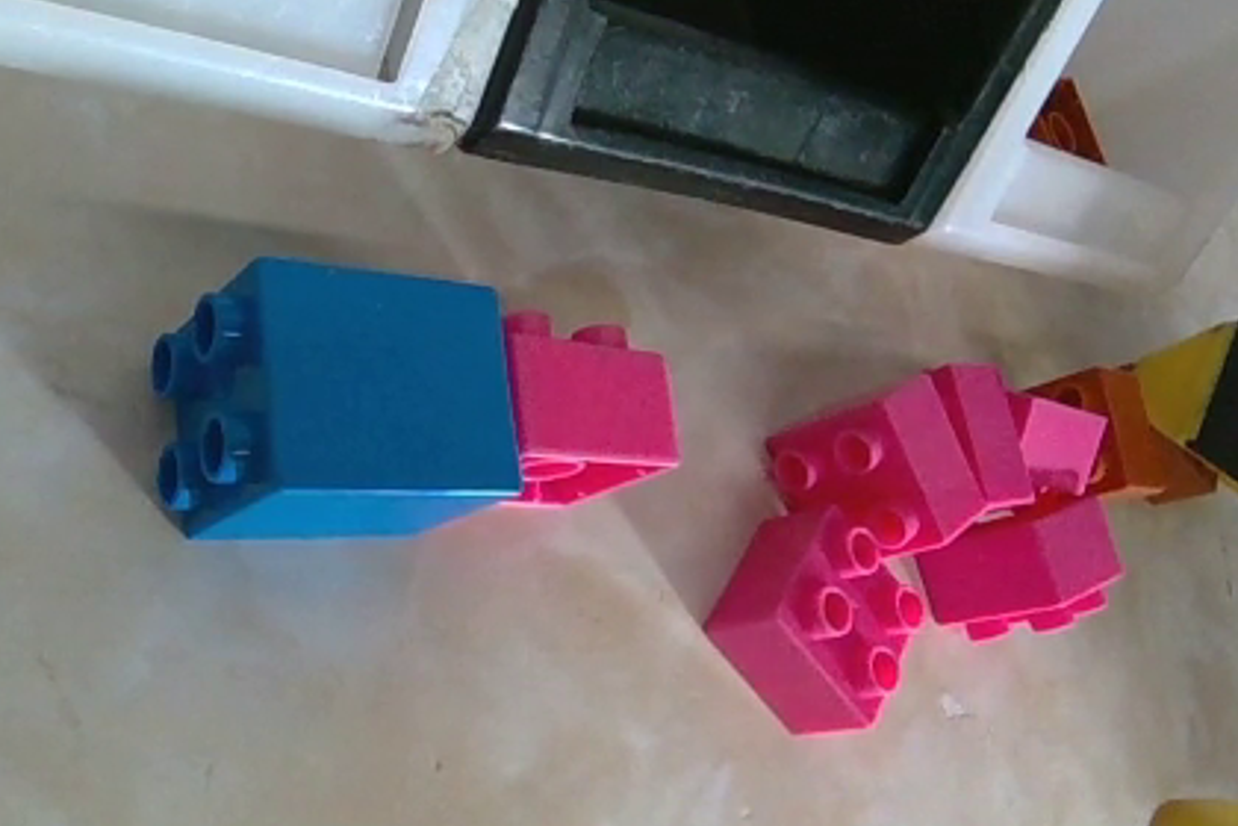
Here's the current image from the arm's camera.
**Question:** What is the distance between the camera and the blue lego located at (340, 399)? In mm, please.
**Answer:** 152 millimetres

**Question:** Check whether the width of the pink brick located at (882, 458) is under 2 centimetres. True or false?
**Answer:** false

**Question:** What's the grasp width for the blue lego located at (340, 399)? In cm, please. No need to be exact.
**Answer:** 5 centimetres

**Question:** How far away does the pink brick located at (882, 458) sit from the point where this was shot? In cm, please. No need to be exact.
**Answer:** 23 centimetres

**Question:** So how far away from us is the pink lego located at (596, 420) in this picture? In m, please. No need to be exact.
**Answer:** 0.18 metres

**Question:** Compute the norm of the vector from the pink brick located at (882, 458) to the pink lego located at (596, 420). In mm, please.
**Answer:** 77 millimetres

